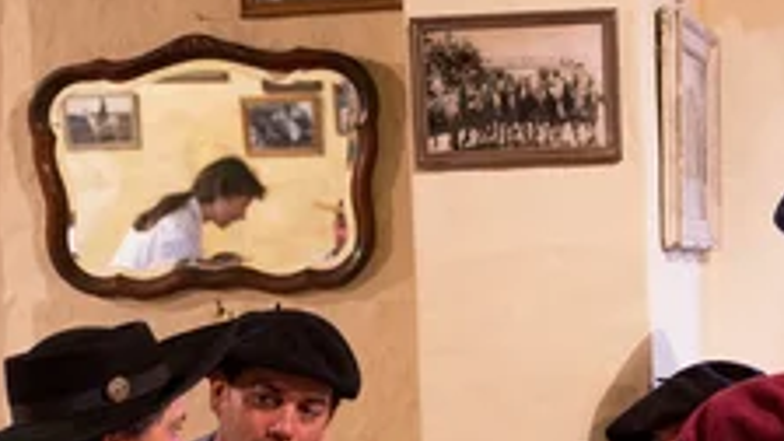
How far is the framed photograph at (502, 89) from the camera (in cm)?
396.3
